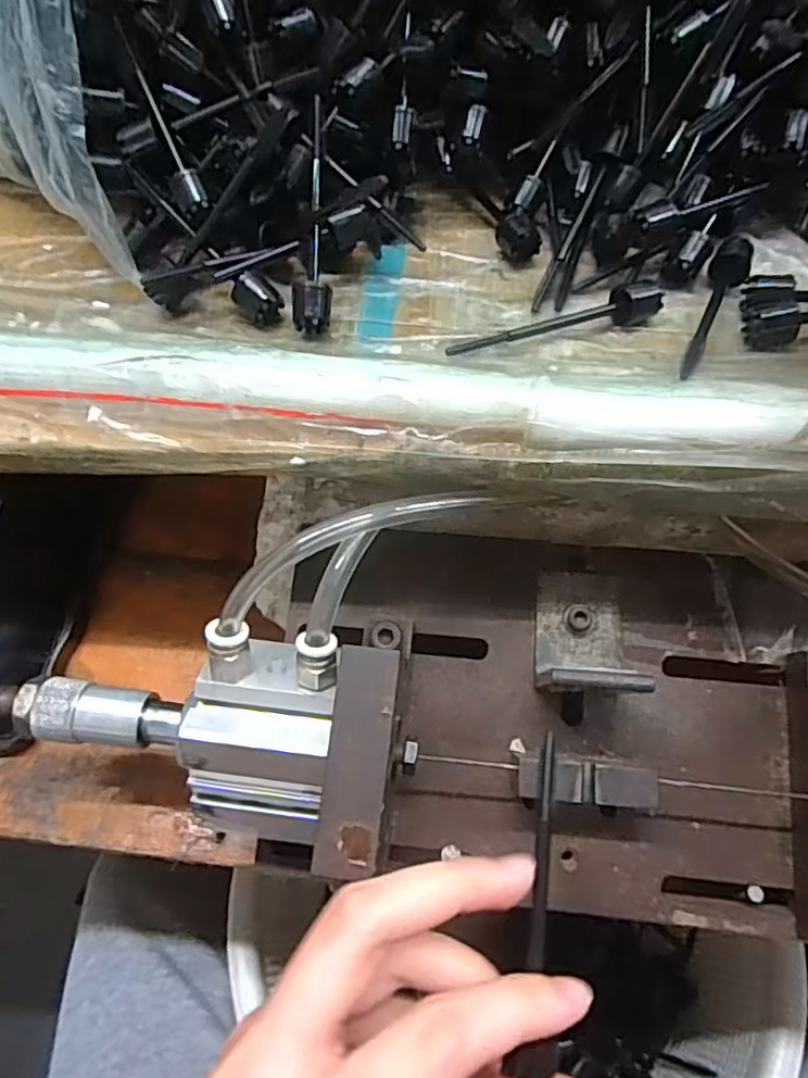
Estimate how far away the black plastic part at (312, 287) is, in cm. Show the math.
Endpoints: (315, 94), (315, 340)
Real span ≈ 9.4 cm
Span in the image = 340 - 94 = 246 px
Focal length ≈ 660 px
Depth = focal length × real span / span in the image = 660 × 9.4 / 246 = 25.2 cm
